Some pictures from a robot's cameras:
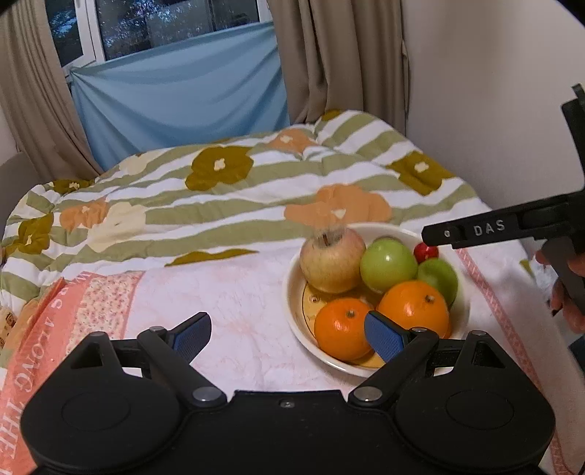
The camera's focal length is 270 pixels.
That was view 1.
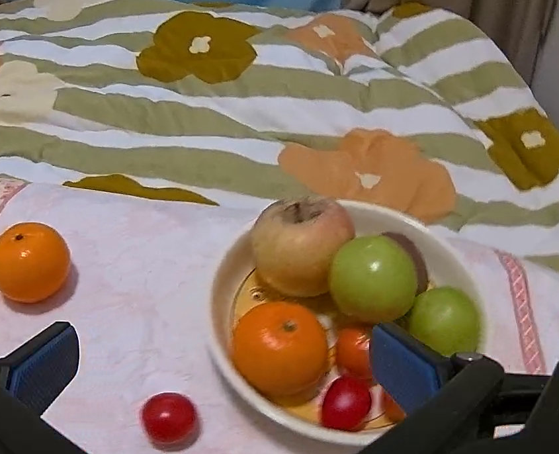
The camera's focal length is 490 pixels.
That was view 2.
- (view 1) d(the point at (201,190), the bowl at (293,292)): 26.7 in
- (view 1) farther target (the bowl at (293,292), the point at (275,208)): The point at (275,208)
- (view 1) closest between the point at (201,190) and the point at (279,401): The point at (279,401)
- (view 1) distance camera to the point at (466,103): 30.1 in
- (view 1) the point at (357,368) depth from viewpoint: 7.9 in
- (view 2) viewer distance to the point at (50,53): 37.3 in
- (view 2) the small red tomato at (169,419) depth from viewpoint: 10.2 in
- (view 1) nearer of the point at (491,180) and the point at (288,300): The point at (288,300)
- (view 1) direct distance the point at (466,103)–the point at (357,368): 42.6 in
